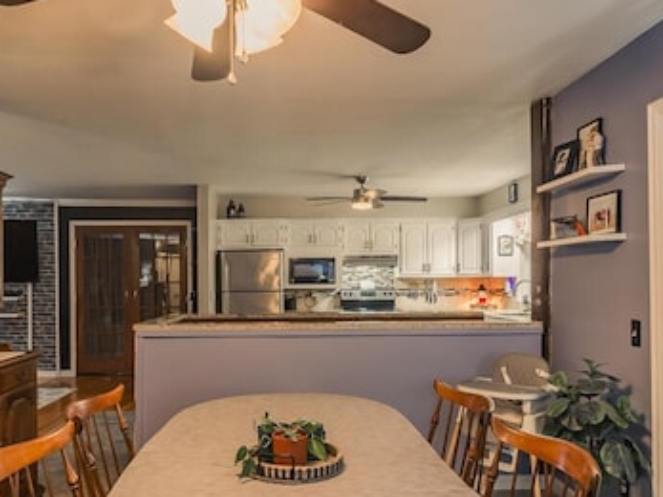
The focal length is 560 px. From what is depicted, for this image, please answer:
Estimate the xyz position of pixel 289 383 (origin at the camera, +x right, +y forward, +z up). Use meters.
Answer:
(-0.25, 3.26, -0.81)

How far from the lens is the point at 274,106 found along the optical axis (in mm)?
3562

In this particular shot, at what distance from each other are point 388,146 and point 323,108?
3.64ft

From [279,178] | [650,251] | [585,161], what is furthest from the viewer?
[279,178]

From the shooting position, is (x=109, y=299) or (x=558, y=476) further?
(x=109, y=299)

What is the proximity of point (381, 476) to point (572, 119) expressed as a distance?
259 centimetres

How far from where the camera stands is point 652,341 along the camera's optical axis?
2493mm

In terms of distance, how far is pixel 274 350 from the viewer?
3274 millimetres

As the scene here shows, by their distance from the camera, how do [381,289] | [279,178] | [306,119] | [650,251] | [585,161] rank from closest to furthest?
[650,251], [585,161], [306,119], [279,178], [381,289]

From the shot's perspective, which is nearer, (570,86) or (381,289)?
(570,86)

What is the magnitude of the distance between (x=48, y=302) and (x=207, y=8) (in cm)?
680

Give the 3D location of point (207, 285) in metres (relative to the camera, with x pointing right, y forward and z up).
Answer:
(-1.48, 6.56, -0.45)

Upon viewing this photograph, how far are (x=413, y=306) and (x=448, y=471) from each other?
569cm

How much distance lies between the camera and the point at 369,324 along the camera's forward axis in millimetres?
3348

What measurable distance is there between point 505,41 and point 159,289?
5651 millimetres

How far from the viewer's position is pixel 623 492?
2.58 m

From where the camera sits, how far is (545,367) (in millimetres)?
3099

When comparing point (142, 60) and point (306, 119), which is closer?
point (142, 60)

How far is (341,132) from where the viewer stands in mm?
4200

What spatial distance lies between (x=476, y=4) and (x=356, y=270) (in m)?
4.83

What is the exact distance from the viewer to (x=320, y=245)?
689 centimetres

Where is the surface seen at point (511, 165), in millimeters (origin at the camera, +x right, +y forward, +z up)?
(1653, 5370, 750)

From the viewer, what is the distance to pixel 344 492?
4.17ft
